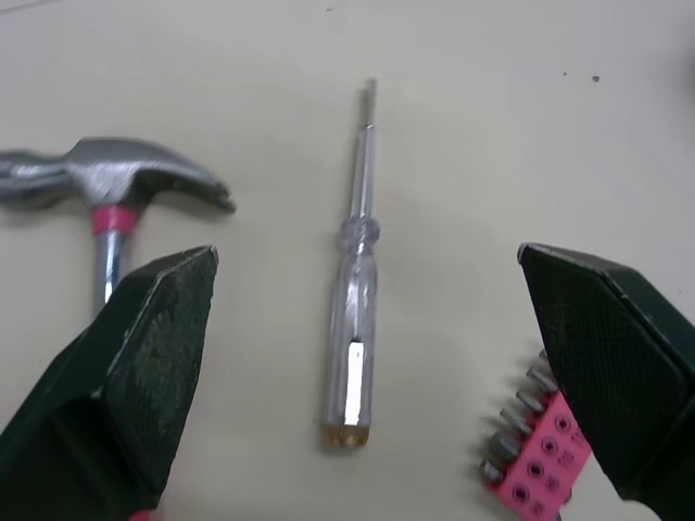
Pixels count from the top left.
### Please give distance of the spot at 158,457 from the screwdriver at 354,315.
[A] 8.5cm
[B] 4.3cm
[A]

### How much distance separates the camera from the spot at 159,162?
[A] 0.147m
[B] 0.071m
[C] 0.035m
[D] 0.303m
[A]

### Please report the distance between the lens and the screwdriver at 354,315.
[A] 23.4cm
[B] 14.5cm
[B]

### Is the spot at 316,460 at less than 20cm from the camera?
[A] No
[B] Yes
[B]

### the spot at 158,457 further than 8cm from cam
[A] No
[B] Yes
[A]

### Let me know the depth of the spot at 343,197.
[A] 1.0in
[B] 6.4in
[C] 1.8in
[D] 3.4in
[B]

